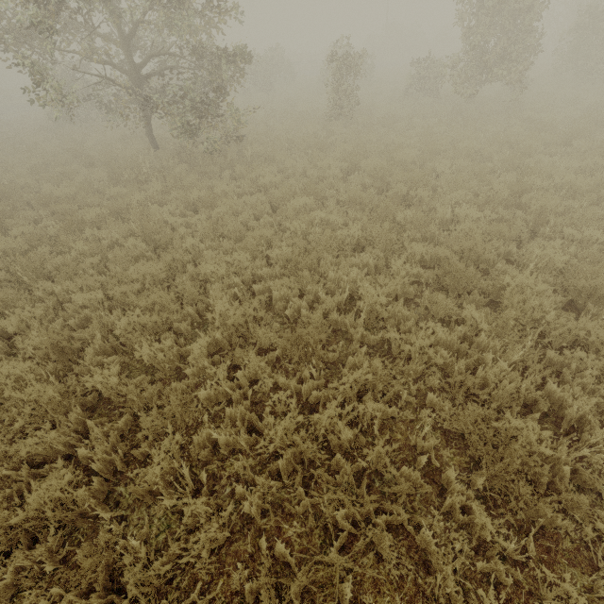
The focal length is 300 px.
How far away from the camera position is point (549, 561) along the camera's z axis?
8.80 feet

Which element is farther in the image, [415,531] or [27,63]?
[27,63]

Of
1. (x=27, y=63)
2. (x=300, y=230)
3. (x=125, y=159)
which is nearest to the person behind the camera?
(x=300, y=230)

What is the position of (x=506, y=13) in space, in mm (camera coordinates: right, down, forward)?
(7500, -10584, 11086)

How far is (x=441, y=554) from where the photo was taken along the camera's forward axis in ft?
8.39

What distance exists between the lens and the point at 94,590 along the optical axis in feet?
9.11

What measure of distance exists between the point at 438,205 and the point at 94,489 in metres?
8.10

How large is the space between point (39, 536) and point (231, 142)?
43.7 ft

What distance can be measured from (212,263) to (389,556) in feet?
16.5

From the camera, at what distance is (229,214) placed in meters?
7.86

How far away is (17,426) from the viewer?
3.60 meters

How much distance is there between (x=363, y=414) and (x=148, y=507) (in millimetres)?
2604

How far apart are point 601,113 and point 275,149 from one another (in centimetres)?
1165

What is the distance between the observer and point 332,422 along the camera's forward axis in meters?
3.48

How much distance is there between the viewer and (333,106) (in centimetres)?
1412

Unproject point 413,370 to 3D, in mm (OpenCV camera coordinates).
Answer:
(1486, 909, 4012)

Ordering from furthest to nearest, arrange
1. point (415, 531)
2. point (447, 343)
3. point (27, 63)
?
point (27, 63) > point (447, 343) > point (415, 531)

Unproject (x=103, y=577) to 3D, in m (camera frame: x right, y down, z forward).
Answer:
(-1.76, 2.44, 2.68)

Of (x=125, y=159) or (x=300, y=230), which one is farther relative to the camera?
(x=125, y=159)

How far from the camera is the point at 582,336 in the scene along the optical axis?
3857 mm

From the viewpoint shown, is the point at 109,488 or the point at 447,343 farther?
the point at 447,343

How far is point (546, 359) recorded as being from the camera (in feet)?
13.4

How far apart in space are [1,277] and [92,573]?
6683mm
